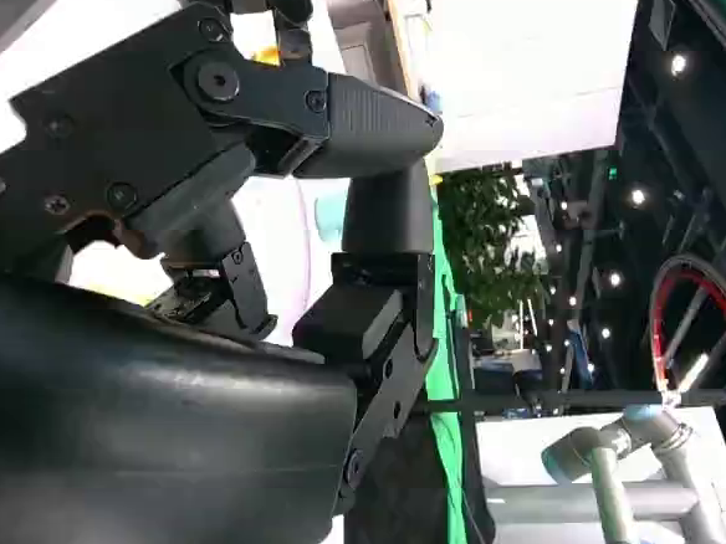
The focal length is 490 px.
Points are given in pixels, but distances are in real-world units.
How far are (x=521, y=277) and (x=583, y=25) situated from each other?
262.5 cm

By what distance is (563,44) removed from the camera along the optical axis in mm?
2183

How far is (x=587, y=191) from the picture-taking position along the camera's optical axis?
4.580 metres

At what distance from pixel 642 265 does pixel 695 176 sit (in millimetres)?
1162

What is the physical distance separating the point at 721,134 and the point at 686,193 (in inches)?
23.71

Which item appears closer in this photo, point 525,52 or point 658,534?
point 658,534

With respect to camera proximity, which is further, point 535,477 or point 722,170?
point 722,170

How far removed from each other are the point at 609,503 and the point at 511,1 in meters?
1.925

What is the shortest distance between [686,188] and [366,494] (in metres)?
4.015

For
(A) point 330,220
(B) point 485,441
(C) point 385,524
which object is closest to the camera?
(A) point 330,220

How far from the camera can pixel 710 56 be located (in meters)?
3.300

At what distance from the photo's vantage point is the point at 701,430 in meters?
1.939

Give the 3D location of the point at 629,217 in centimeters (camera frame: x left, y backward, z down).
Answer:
(-252.7, -459.4, -51.5)

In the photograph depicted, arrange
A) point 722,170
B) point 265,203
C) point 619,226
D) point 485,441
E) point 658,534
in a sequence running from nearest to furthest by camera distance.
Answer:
1. point 265,203
2. point 658,534
3. point 485,441
4. point 722,170
5. point 619,226

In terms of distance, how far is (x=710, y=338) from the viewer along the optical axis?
172.26 inches

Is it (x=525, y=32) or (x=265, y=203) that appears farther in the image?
(x=525, y=32)

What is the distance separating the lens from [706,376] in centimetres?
443.9

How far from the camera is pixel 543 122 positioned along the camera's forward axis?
2.511m

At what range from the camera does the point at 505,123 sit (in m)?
2.522

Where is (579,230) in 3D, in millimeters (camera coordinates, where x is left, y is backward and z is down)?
(-2108, -4726, -406)

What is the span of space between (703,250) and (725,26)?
72.13 inches

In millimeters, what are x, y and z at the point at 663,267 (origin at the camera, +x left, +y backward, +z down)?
(-2794, -4502, -41)

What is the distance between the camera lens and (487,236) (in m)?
4.414
